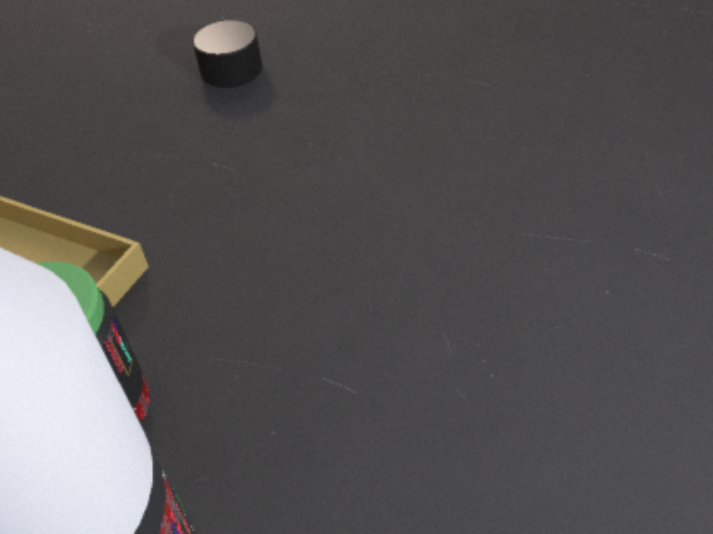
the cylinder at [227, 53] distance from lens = 69.5 cm
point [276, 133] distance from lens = 67.0 cm
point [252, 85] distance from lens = 72.1 cm
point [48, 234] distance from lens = 59.9 cm
